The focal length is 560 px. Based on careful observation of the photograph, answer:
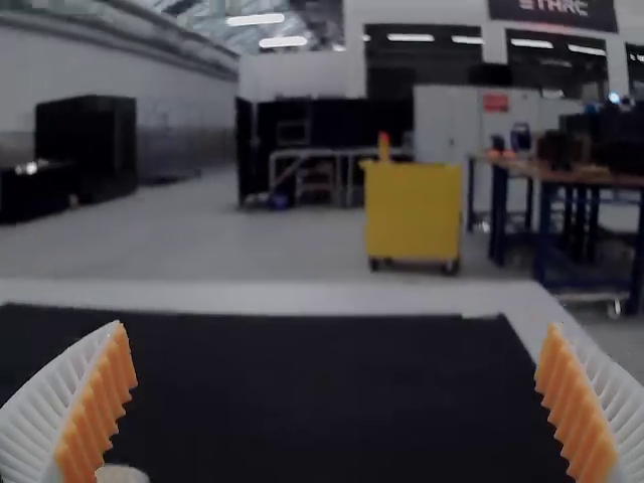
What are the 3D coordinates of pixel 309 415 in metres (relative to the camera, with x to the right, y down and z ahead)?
(-0.022, 0.180, 0.598)

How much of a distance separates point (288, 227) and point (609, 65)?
4613 mm

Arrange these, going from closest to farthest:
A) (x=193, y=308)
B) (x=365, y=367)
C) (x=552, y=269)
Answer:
1. (x=365, y=367)
2. (x=193, y=308)
3. (x=552, y=269)

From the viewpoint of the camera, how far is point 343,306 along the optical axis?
1.007m

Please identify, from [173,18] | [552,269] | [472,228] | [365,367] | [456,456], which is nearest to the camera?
[456,456]

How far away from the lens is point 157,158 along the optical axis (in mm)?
7955

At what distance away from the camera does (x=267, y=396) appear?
0.646 m

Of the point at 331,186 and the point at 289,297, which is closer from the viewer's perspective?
the point at 289,297

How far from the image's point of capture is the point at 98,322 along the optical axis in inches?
35.13

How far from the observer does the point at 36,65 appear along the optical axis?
19.241ft

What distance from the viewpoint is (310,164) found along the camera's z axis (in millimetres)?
7105

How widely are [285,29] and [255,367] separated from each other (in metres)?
7.583

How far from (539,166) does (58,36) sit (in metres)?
6.327

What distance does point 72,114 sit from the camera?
639.7 cm

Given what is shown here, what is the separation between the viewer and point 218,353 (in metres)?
0.783

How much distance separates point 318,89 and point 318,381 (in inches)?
278.20

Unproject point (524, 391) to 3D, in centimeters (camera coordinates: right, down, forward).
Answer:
(24.0, 17.0, 62.6)

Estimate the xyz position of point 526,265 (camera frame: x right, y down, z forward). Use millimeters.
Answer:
(1536, 90, 4093)

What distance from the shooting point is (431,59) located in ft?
21.862

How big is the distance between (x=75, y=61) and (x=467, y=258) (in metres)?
5.813

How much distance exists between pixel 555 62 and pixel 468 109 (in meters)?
1.413

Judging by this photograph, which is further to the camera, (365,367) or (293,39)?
(293,39)

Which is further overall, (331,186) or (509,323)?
(331,186)
